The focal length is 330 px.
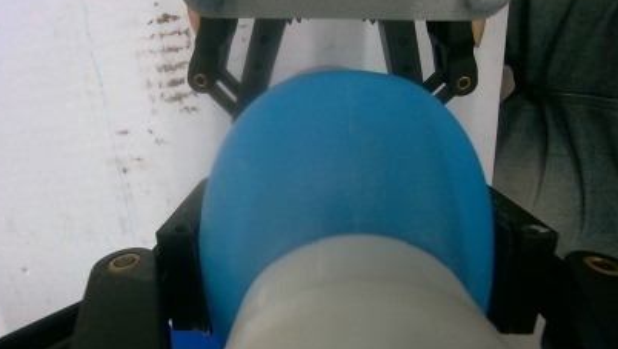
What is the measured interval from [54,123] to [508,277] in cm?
32.2

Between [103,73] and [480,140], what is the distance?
0.956ft

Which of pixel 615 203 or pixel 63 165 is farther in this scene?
pixel 615 203

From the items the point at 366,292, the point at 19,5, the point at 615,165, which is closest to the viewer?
the point at 366,292

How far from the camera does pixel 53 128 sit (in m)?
0.267

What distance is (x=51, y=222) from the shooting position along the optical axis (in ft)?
0.953

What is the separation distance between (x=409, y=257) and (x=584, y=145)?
395mm

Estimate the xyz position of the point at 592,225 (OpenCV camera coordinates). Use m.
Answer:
(0.299, 0.054, 0.352)

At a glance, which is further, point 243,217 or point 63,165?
point 63,165

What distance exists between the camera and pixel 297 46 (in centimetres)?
23.9

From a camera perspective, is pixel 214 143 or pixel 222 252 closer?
pixel 222 252

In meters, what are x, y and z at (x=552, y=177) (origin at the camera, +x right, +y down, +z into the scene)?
(0.262, 0.003, 0.359)

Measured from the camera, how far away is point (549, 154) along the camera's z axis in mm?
363

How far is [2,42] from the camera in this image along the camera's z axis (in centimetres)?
25.1

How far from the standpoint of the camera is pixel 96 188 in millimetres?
278

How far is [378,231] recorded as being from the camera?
0.225 ft

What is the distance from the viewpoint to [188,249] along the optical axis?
7.8 cm

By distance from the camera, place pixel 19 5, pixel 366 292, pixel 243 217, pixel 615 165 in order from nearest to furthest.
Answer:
pixel 366 292
pixel 243 217
pixel 19 5
pixel 615 165

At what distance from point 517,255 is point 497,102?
8.00 inches

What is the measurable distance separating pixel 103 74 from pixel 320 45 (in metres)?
0.167

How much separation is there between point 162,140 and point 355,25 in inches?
6.76

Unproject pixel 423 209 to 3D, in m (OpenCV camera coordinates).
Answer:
(0.024, 0.007, 0.071)

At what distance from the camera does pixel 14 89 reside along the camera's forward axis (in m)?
0.260
